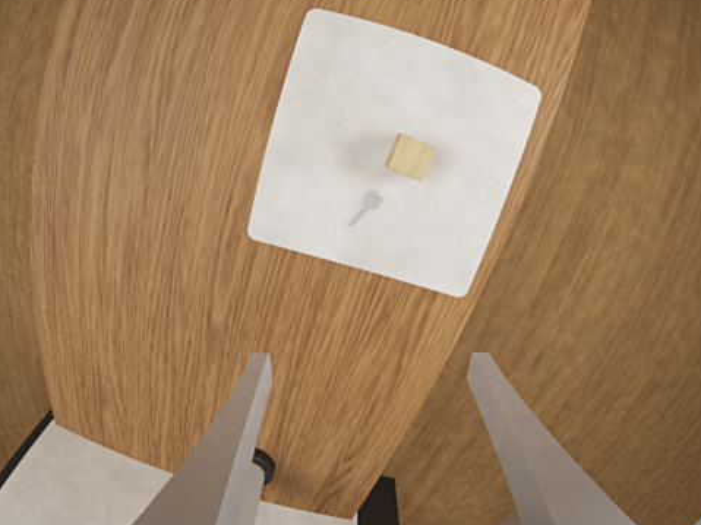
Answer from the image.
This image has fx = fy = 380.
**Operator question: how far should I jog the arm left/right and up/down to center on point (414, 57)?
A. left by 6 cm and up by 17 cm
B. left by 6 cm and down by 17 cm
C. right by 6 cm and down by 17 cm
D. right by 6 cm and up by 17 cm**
D

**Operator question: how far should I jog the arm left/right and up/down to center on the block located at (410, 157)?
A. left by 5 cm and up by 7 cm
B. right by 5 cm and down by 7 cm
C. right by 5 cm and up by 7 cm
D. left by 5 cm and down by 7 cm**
C

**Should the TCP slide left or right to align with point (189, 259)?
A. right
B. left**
B

